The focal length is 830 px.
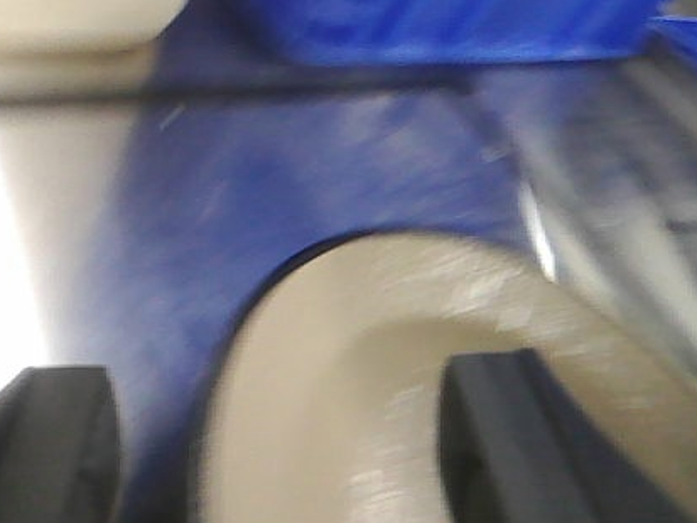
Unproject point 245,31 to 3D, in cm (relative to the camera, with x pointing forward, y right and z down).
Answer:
(42.0, -5.3, -11.9)

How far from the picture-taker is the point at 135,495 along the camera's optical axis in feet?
0.752

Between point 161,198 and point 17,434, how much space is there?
0.223 meters

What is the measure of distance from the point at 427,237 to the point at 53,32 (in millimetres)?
177

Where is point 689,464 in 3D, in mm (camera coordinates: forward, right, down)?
(281, 108, 64)

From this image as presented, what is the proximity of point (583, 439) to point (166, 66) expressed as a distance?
307 mm

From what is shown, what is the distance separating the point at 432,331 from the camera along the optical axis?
25.7cm

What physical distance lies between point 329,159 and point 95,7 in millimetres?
125

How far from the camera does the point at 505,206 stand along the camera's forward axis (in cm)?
44.5

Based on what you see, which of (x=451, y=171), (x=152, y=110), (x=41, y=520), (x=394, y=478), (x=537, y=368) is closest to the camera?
(x=41, y=520)

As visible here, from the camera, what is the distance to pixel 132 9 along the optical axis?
342mm

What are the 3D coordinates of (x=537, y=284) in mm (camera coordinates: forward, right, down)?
(286, 63, 7)

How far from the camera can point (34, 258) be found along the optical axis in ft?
0.855

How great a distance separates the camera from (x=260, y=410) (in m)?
0.187

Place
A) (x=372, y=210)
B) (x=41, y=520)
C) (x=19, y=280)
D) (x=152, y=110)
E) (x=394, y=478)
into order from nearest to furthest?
(x=41, y=520), (x=394, y=478), (x=19, y=280), (x=152, y=110), (x=372, y=210)

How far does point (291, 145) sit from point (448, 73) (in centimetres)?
17.5

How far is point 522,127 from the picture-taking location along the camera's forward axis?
1.709ft

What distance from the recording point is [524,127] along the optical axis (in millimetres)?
521

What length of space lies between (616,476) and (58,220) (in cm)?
22.6

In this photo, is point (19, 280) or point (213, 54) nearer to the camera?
point (19, 280)

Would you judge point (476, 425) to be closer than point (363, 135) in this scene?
Yes

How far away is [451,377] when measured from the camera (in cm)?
10.9

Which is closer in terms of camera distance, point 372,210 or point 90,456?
point 90,456
